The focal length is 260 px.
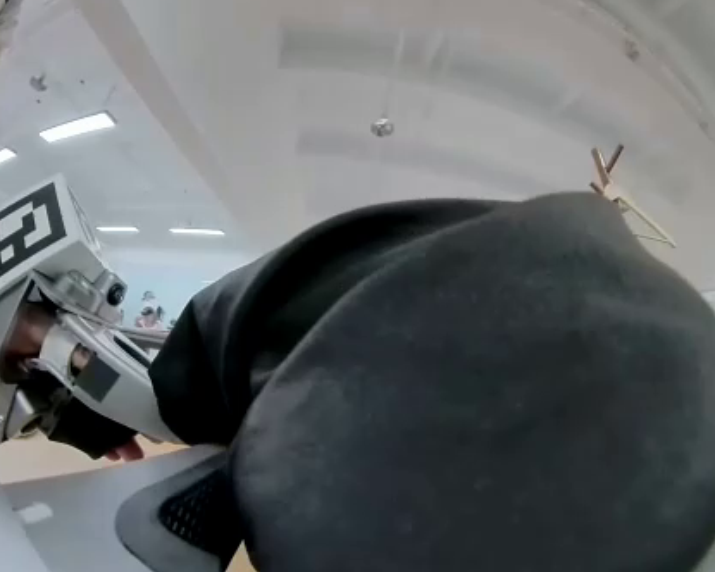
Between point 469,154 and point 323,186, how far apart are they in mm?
2357

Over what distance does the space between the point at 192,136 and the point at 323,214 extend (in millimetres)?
4028

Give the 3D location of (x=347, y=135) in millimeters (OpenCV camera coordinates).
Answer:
(-116, -1925, 3095)

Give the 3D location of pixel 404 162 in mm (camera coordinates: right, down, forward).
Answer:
(669, -1759, 3543)

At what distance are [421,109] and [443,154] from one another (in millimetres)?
841

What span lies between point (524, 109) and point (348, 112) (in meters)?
1.91

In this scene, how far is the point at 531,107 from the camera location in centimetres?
219.9

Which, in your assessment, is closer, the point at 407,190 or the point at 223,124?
the point at 223,124

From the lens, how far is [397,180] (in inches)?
155.18

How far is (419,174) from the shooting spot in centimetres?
375.6

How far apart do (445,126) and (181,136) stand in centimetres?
273.7

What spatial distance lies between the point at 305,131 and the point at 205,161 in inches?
77.59

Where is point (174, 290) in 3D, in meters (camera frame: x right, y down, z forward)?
(-4.333, 0.044, 5.382)

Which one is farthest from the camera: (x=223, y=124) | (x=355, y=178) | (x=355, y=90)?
(x=355, y=178)

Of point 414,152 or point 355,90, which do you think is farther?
point 414,152

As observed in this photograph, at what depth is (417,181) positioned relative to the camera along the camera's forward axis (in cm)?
393.2

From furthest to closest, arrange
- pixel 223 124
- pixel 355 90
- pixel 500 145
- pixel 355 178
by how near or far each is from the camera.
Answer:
1. pixel 355 178
2. pixel 500 145
3. pixel 355 90
4. pixel 223 124

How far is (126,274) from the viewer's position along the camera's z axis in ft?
17.16

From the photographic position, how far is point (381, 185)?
4.14 meters

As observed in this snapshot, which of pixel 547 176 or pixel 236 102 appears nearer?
pixel 236 102

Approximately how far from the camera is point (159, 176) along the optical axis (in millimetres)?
3812

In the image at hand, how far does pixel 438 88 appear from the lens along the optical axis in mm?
2254

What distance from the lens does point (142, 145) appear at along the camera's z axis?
300.2 centimetres
